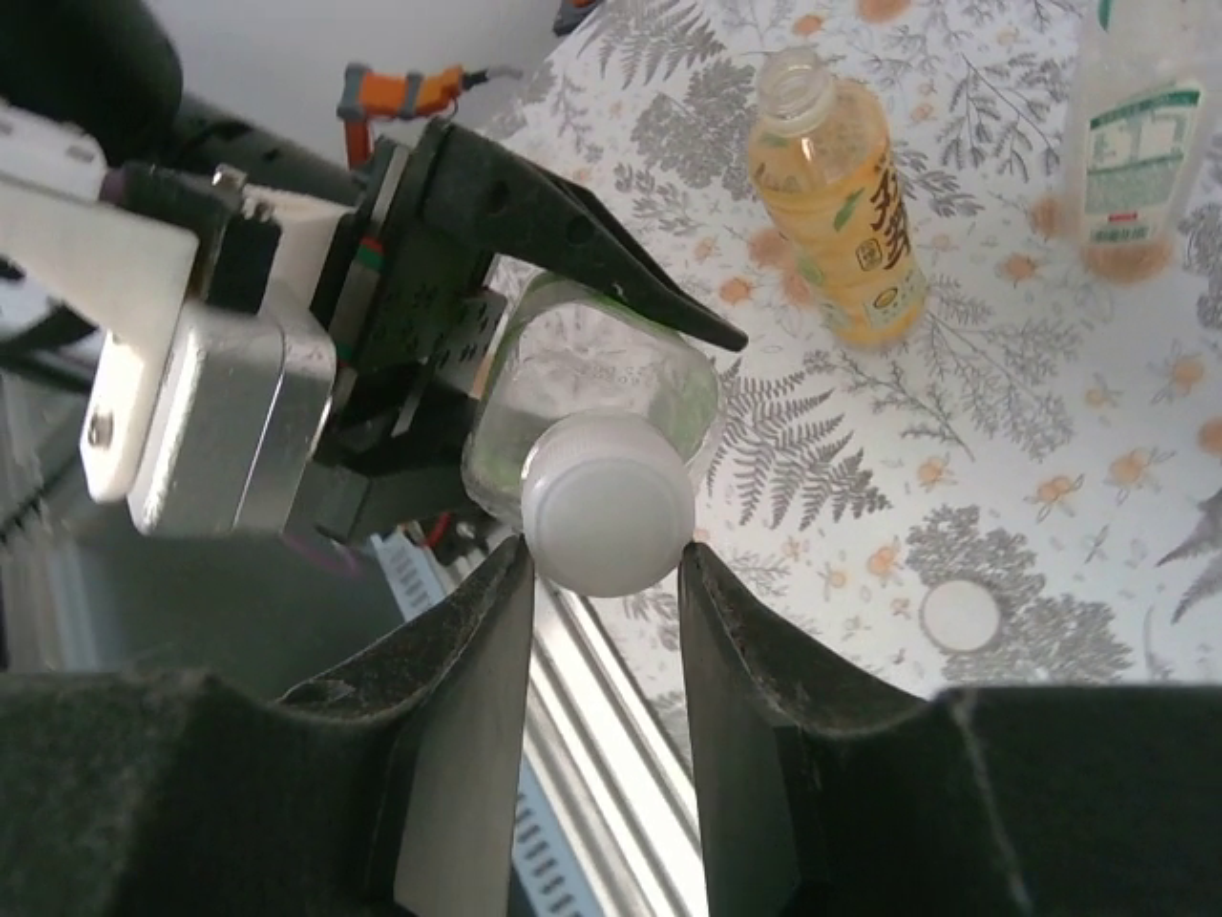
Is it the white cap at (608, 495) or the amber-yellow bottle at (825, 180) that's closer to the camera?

The white cap

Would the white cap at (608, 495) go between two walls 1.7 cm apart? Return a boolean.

False

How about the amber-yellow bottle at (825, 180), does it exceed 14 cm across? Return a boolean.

False

